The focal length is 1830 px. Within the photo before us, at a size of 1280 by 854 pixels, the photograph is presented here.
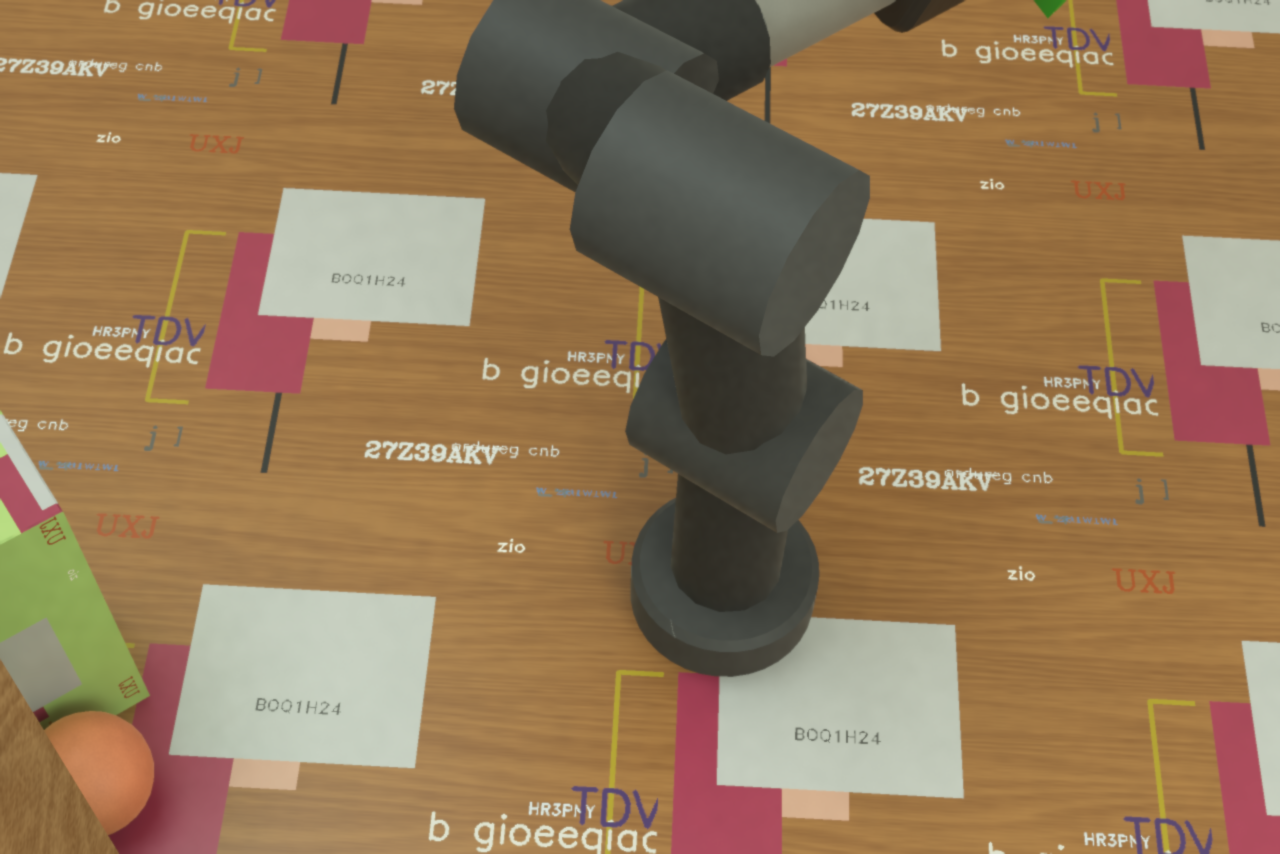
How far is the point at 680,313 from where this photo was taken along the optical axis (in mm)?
640

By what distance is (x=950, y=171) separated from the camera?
1.071 meters

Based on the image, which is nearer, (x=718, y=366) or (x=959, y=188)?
(x=718, y=366)

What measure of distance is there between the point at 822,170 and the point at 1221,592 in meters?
0.442

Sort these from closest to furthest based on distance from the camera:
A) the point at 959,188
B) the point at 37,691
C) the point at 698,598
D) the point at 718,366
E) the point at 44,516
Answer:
the point at 718,366 < the point at 44,516 < the point at 37,691 < the point at 698,598 < the point at 959,188

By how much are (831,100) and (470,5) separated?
0.233m

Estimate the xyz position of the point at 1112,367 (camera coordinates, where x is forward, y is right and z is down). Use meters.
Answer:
(0.997, 0.257, -0.032)

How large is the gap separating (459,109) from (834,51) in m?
0.479

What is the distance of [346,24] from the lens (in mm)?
1125

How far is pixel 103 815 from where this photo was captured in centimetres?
80.3

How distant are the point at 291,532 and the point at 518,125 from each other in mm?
324

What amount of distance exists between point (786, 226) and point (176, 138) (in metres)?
0.598

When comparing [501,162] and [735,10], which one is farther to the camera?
[501,162]

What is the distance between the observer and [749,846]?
0.843 metres

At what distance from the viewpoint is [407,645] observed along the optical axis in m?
0.895

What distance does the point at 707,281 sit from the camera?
59.0 cm

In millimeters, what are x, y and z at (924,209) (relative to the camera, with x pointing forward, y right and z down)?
(1055, 164, -125)

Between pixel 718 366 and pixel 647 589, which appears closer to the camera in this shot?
pixel 718 366

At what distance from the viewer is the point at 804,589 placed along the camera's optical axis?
2.880ft

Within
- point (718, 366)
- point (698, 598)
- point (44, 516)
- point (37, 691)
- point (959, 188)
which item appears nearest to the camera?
point (718, 366)

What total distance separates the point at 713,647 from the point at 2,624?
0.317 m

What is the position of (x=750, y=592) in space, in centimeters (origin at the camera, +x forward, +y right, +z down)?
(85.8, 5.2, 7.8)

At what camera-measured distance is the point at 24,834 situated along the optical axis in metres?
0.442
